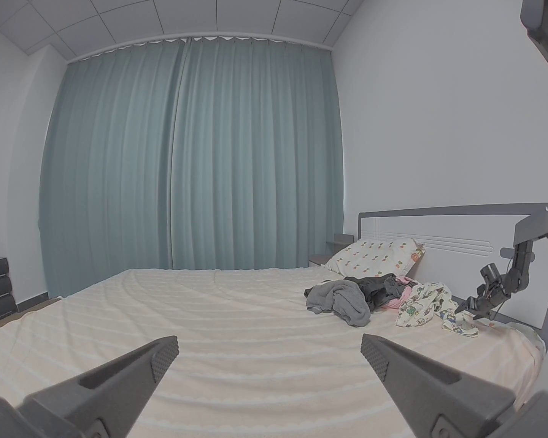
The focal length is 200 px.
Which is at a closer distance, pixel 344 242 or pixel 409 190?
pixel 409 190

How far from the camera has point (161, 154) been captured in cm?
162.9

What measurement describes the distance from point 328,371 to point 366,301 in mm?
390

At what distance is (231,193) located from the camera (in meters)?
1.761

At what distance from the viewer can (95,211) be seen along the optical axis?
1483 mm

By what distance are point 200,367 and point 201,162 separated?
65.54 inches

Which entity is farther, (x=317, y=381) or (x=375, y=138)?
(x=375, y=138)

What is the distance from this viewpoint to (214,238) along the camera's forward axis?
5.635ft

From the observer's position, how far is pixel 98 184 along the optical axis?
149.5cm

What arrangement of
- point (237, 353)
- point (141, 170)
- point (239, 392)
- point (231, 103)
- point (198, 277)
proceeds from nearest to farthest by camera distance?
point (239, 392) → point (237, 353) → point (198, 277) → point (141, 170) → point (231, 103)

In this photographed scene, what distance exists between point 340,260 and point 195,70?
2278 millimetres

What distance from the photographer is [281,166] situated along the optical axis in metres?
1.870

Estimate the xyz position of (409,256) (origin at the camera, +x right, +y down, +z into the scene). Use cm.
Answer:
(74.5, 19.2, 94.0)

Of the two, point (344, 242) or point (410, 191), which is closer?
point (410, 191)

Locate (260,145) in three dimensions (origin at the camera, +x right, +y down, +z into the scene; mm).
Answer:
(-123, -699, 1831)

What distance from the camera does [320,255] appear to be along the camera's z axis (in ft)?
6.495

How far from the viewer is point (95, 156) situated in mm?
1491

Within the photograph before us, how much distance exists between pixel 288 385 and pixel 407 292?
699 mm

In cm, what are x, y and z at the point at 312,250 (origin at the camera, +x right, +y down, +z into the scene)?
(39.3, 31.8, 197.3)

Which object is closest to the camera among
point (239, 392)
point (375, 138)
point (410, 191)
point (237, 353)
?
point (239, 392)

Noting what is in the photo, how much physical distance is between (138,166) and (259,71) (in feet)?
5.105

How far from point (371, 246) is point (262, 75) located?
6.457ft

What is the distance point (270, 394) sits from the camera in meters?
0.313
